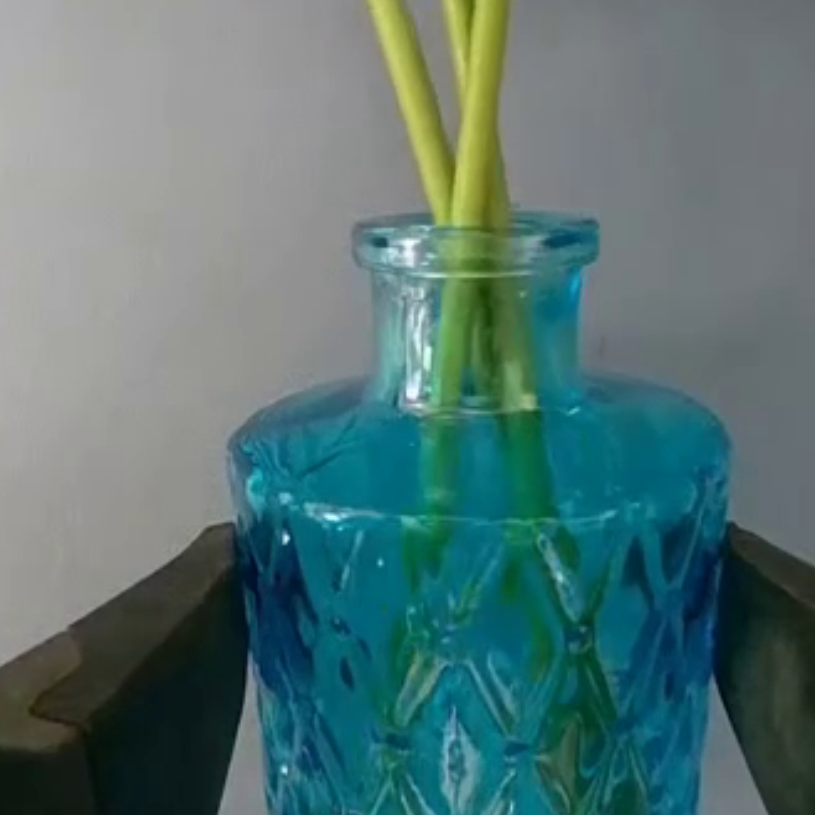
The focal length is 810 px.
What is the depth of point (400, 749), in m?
0.09
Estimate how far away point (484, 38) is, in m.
0.09
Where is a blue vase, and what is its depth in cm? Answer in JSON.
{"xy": [481, 526], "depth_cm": 8.0}
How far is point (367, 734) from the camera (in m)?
0.09
